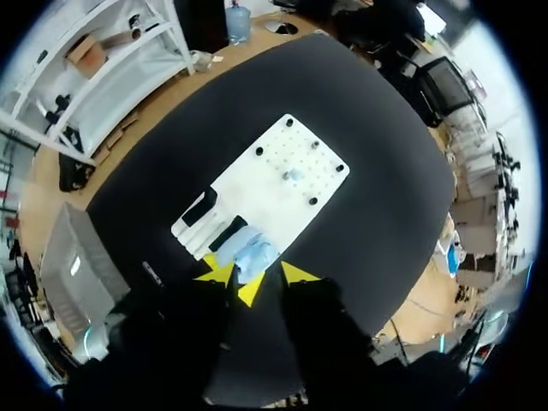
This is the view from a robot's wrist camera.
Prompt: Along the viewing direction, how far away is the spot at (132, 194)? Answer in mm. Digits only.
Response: 279

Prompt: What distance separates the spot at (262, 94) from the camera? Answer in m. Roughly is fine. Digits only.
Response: 0.32

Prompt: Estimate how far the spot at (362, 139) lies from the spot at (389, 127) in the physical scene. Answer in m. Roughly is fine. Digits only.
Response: 0.11

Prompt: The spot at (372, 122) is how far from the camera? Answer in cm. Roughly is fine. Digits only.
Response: 33

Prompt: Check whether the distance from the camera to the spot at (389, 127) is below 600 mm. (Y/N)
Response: Y.

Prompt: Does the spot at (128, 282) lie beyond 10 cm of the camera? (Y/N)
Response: Y.

